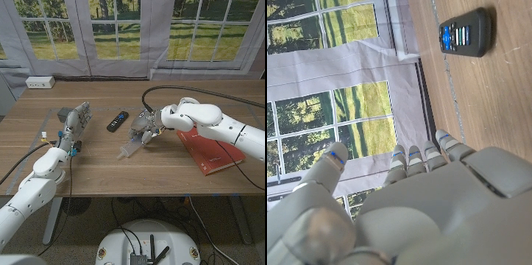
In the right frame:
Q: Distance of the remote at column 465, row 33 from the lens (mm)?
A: About 177 mm.
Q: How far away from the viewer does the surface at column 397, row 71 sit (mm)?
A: 585 mm, roughly.
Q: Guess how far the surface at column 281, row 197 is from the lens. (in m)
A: Approximately 0.557 m.
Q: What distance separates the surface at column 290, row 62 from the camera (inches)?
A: Around 23.3 in.
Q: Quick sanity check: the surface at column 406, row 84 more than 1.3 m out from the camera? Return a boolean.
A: false
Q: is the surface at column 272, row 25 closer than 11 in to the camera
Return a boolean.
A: false
